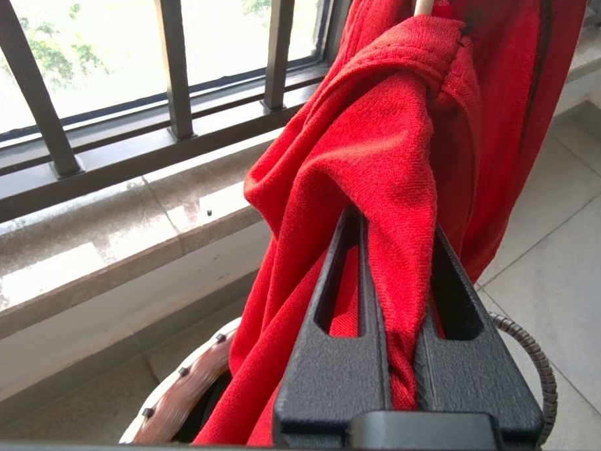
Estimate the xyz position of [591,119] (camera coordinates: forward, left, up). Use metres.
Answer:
(1.296, -0.945, 0.347)

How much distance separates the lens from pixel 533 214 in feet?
3.410

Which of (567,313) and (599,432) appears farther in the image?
(567,313)

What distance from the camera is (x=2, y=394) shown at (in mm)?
590

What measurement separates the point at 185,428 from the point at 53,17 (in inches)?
15.44

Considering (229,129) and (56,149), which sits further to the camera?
(229,129)

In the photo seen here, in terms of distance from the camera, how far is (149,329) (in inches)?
27.07

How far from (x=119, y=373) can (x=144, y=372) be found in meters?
0.037

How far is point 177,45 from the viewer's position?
1.436 ft

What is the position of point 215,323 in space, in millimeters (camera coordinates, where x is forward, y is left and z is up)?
(761, 146, -169)

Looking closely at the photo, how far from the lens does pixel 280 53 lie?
52.6cm

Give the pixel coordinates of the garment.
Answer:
(373, 150)

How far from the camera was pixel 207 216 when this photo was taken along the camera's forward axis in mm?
546

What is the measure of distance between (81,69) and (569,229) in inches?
42.30

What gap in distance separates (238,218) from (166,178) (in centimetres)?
10.5

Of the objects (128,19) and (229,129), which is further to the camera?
(229,129)

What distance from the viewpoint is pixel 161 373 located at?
2.306ft

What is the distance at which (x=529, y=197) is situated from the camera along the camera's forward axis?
1081 mm
